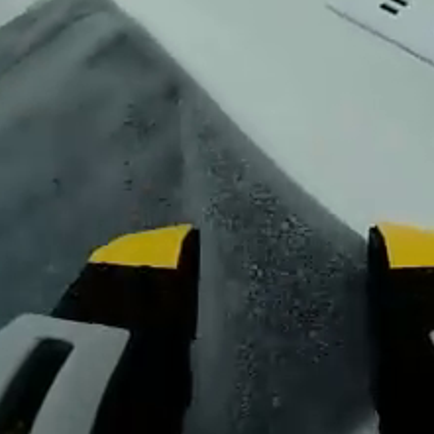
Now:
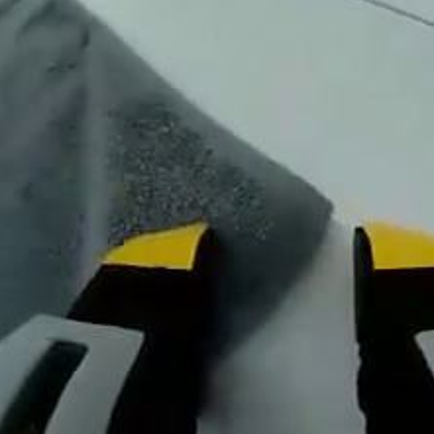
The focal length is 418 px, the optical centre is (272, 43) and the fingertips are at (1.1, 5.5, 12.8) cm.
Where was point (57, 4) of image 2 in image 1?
[122, 35]
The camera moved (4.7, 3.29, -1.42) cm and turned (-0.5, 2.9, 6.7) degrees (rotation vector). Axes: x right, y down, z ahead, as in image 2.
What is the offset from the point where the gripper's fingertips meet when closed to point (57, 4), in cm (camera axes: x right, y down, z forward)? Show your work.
In image 1: (122, 35)
Lens distortion: too large to triangulate
Depth by eye ~ 27.8 cm
Right of the camera ~ -15.8 cm
Down from the camera ~ -2.8 cm
From the fingertips = (right, down, depth) - fingertips = (-15.8, -2.8, 27.8) - (1.1, 5.5, 12.8) = (-16.9, -8.3, 15.0) cm
Between the fingers? no
